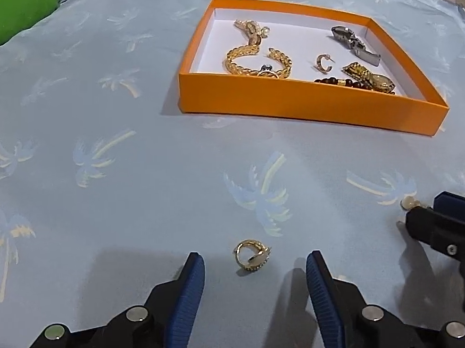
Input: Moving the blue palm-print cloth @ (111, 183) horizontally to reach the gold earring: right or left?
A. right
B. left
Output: A
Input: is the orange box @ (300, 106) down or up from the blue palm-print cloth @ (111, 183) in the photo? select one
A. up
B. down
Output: A
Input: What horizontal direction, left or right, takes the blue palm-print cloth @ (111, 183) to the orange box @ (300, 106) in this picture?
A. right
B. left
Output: A
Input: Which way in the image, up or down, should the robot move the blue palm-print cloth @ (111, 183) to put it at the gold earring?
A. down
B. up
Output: A
